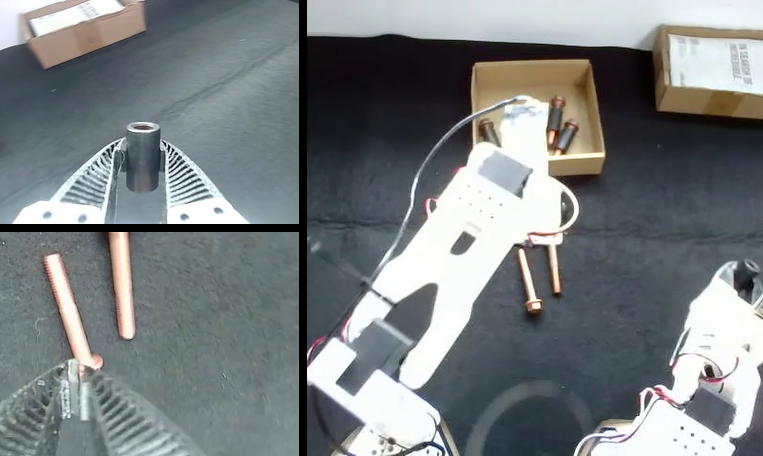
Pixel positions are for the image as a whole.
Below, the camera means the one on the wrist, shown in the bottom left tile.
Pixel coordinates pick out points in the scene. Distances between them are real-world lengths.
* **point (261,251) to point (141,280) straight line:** 68mm
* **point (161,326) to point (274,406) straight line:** 96mm
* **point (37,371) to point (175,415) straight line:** 91mm
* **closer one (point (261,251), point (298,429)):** point (261,251)
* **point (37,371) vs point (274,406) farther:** point (274,406)
